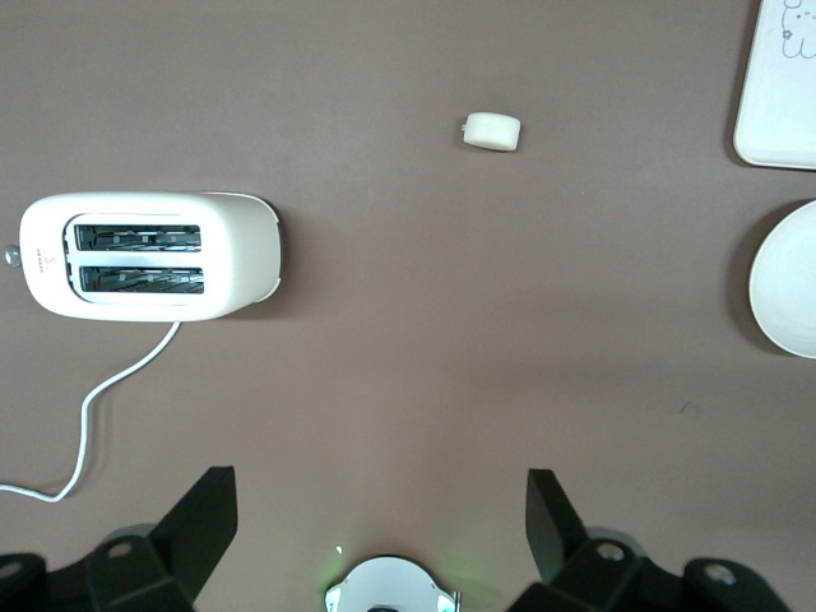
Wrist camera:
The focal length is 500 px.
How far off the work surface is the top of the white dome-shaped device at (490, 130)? It reaches 0.039 m.
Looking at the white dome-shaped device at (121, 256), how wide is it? About 0.128 m across.
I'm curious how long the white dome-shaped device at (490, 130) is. I'd put the white dome-shaped device at (490, 130) at 0.063 m.
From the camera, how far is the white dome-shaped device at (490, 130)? Maybe 0.563 m.
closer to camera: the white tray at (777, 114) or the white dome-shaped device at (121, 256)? That's the white dome-shaped device.
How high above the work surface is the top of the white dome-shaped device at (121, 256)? It reaches 0.163 m.
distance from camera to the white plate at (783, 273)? Maybe 0.611 m.
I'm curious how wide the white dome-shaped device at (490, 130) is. Maybe 0.039 m.
